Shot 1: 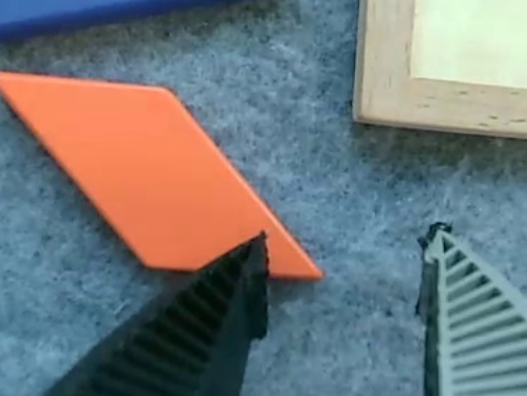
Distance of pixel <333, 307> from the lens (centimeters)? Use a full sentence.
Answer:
From the viewpoint of this photo, pixel <333, 307> is 13.2 cm away.
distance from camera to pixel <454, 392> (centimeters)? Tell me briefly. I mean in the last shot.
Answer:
In camera coordinates, pixel <454, 392> has a depth of 7.9 cm.
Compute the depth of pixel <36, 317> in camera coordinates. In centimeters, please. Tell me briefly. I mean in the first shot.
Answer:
Pixel <36, 317> is at a depth of 13.2 cm.
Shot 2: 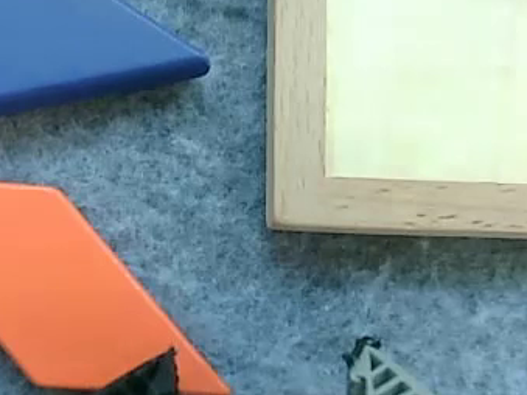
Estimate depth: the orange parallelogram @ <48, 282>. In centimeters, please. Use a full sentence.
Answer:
The picture puts the orange parallelogram @ <48, 282> at a depth of 11.9 cm.
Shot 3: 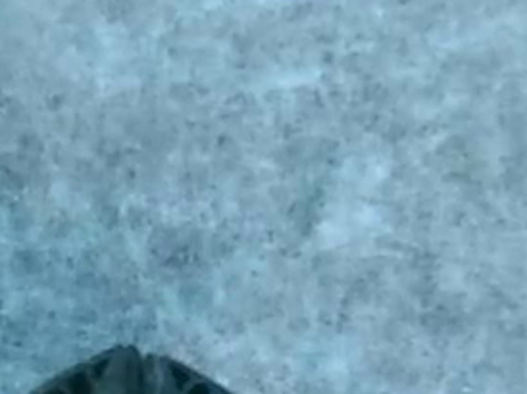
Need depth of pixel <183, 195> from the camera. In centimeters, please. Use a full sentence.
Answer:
Seen from the camera, pixel <183, 195> lies at a depth of 13.6 cm.
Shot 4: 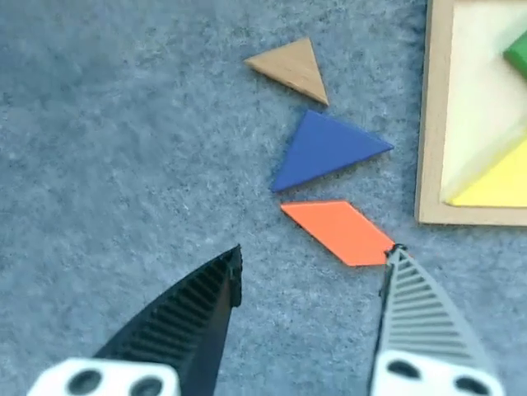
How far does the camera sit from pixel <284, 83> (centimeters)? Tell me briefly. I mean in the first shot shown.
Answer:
Along the camera's viewing axis, pixel <284, 83> is 13.3 cm out.
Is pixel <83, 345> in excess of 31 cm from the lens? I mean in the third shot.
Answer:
no
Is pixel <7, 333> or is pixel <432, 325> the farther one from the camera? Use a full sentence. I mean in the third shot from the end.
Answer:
Between pixel <432, 325> and pixel <7, 333>, the one that lies farther from the camera is pixel <432, 325>.
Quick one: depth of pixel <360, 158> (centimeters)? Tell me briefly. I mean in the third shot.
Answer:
The picture puts pixel <360, 158> at a depth of 13.8 cm.
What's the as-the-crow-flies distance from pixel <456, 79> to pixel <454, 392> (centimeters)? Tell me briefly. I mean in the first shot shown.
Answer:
The straight-line distance between pixel <456, 79> and pixel <454, 392> is 7.3 cm.
